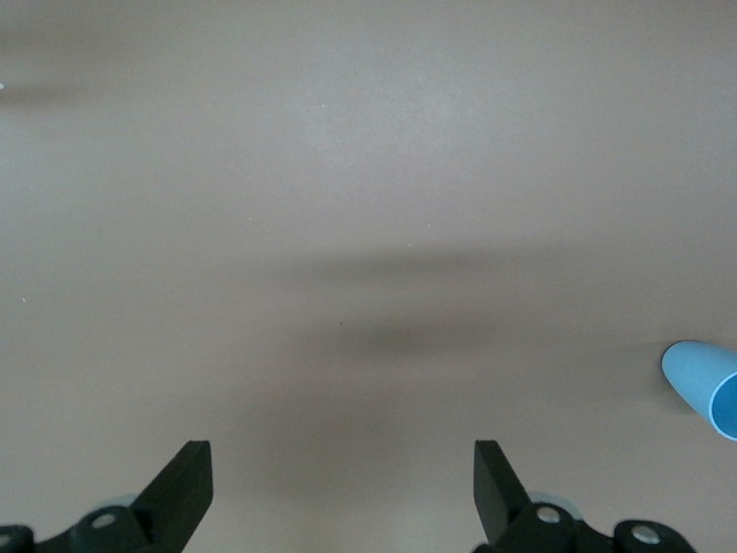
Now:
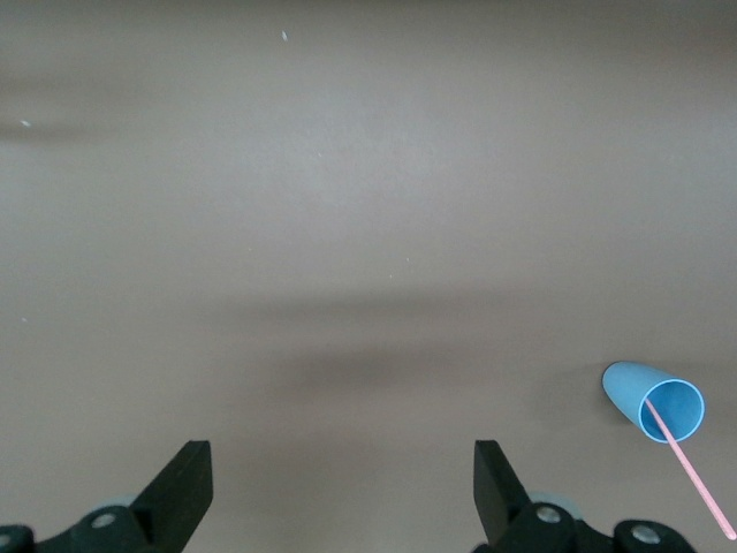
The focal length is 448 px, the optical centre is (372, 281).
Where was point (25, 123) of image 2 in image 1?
[1, 85]
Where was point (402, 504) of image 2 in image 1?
[427, 492]
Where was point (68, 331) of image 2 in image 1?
[69, 310]
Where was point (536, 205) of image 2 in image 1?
[583, 155]
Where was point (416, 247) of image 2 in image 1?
[438, 210]
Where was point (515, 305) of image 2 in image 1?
[556, 276]
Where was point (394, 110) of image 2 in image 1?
[408, 45]
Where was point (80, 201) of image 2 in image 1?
[66, 170]
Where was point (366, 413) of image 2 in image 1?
[386, 396]
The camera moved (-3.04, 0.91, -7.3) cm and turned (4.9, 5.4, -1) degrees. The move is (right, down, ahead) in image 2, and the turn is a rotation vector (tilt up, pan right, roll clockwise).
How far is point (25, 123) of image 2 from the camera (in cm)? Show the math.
Match in image 1: (1, 85)
Lens distortion: small
Corrected for the turn = (1, 85) rotated by (-4.9, -5.4, 1) degrees = (-58, 107)
Shift in x = -58 − 25 = -83 px
Pixels from centre = -58 − 372 = -430 px
Depth = (focal length × move right − pixels from centre × move ahead) ÷ shift = (448 × (-3.04) − (-430) × (-7.3)) ÷ (-83) = (-1361.92 − 3139) ÷ (-83) = -4500.92 ÷ (-83) = 54.2 cm
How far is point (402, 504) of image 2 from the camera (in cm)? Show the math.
Match in image 1: (427, 492)
Lens distortion: small
Corrected for the turn = (427, 492) rotated by (-4.9, -5.4, 1) degrees = (382, 540)
Shift in y = 540 − 504 = 36 px
Pixels from centre = 540 − 281 = 259 px
Depth = (focal length × move down − pixels from centre × move ahead) ÷ shift = (448 × 0.91 − 259 × (-7.3)) ÷ 36 = (407.68 − (-1890.7)) ÷ 36 = 2298.38 ÷ 36 = 63.8 cm
